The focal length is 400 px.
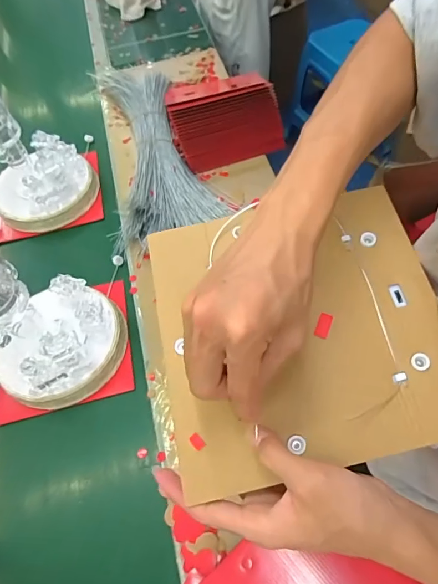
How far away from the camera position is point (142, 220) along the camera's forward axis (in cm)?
80.3

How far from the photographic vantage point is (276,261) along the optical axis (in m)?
0.231

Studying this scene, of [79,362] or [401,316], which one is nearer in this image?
[401,316]

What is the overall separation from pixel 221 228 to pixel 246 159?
1.977 feet

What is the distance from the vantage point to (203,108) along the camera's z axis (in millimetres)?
822

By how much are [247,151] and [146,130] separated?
0.783 ft

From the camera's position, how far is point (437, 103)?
0.286 meters

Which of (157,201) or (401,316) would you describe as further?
(157,201)

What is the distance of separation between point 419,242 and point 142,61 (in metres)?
1.125

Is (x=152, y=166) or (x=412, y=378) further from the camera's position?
(x=152, y=166)

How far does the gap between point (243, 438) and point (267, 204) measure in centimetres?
16.3

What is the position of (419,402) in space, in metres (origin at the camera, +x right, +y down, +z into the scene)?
(0.144, 0.079, 0.272)

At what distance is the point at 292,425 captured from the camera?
275mm

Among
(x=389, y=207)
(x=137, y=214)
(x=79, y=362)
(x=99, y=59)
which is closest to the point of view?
(x=389, y=207)

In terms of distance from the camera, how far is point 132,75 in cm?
106.7

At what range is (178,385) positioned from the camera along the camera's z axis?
30.1 centimetres

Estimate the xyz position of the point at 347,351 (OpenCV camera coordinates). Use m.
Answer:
(0.099, 0.045, 0.296)

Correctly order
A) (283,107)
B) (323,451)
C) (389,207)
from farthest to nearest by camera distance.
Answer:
(283,107)
(389,207)
(323,451)

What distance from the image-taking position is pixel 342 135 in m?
0.265

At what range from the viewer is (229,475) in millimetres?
271

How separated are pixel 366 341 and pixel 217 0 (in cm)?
130.2

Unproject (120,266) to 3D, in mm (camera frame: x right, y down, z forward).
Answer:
(-188, -49, 796)

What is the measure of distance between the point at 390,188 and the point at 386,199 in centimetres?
94.7
